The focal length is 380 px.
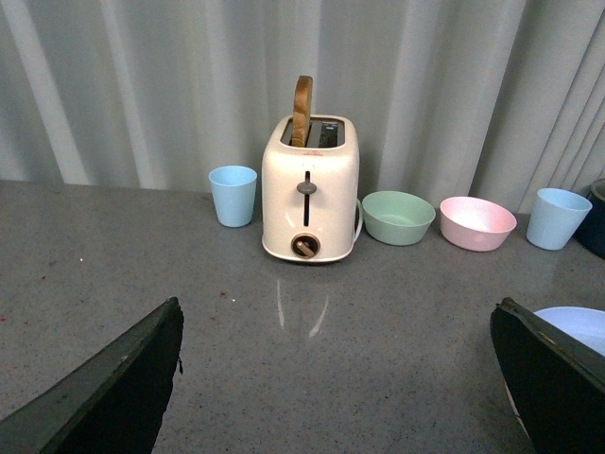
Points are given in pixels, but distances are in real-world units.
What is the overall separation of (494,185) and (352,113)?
0.30 meters

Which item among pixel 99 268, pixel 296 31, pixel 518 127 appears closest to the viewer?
pixel 99 268

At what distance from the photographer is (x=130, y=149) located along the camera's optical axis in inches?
28.79

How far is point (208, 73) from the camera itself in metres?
0.62

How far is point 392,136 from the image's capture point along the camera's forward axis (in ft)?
2.18

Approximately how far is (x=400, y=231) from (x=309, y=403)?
1.054 feet

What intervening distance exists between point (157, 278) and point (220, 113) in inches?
11.93

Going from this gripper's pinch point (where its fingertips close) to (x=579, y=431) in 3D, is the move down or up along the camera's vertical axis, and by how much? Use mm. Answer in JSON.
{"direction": "down", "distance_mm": 17}

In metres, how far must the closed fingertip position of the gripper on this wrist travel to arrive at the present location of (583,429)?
0.06

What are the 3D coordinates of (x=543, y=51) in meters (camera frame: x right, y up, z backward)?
(0.370, 0.279, -0.574)

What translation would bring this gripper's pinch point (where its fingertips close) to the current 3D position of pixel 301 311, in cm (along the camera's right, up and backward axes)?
(-1.0, -7.8, -37.4)

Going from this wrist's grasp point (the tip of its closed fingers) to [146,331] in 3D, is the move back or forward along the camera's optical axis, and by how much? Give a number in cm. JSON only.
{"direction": "back", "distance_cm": 2.0}

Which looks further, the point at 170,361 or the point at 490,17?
the point at 490,17

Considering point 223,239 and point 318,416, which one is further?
point 223,239

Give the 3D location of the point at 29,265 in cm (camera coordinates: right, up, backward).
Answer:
(-39.6, -4.7, -54.3)

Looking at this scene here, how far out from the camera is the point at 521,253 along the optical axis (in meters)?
0.61

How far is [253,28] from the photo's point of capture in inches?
24.12

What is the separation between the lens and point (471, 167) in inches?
26.80

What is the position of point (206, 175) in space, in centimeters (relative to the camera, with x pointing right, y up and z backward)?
(-18.8, 11.3, -74.3)

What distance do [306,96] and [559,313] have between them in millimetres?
410

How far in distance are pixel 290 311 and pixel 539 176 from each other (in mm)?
533

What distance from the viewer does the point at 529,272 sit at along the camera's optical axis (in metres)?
0.57

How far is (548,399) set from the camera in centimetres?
8.0

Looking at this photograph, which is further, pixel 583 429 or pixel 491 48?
pixel 491 48

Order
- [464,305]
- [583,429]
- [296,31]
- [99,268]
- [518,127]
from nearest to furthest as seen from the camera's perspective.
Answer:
[583,429] → [464,305] → [99,268] → [296,31] → [518,127]

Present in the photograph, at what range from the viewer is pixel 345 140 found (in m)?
0.52

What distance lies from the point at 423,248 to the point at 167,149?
506 mm
